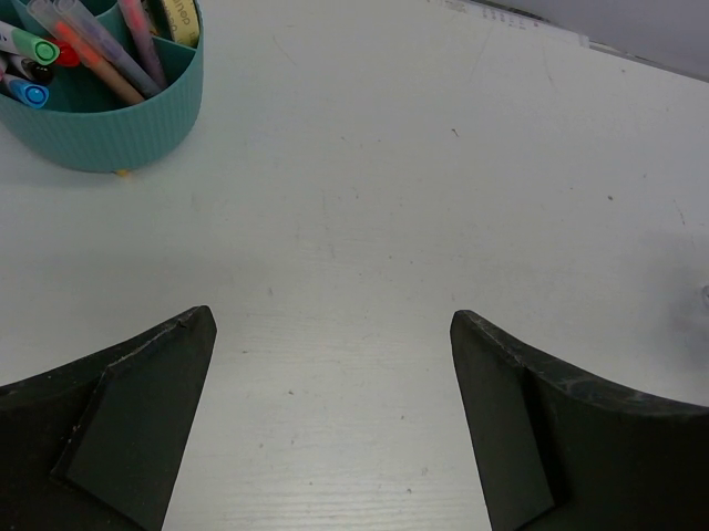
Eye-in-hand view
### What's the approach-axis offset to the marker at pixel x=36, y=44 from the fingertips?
About 5.5 in along the axis.

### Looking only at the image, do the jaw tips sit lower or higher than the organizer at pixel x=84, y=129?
In the image, the jaw tips appear lower than the organizer at pixel x=84, y=129.

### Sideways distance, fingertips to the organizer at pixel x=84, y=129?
6.1 in left, more or less.

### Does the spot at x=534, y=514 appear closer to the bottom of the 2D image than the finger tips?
Yes.

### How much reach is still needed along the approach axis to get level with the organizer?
5.9 in along the approach axis.

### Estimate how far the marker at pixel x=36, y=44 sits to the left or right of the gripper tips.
Maybe 5.9 in left.

